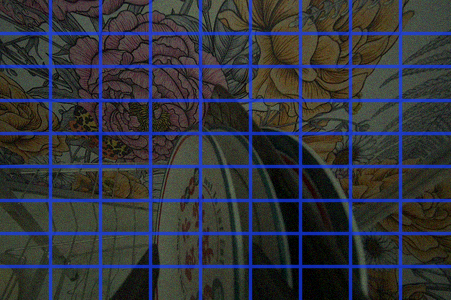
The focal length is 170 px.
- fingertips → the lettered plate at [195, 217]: 2.0 inches
